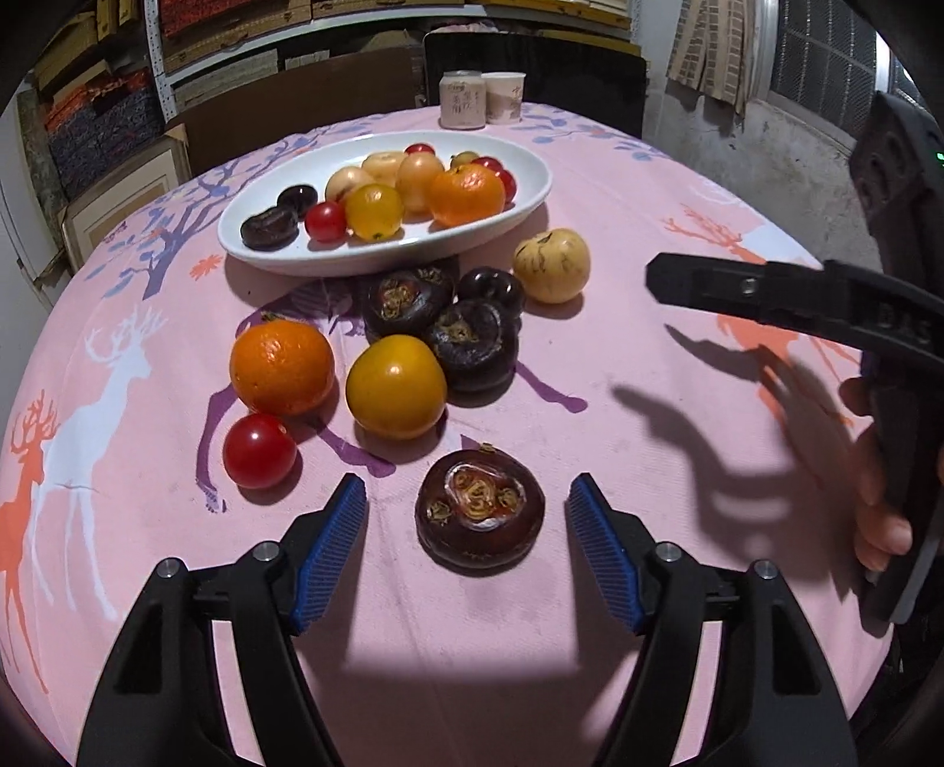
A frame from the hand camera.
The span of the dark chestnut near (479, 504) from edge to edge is 4.0 cm.
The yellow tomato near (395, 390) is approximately 3.6 cm in width.
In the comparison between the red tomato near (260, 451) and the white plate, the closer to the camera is the red tomato.
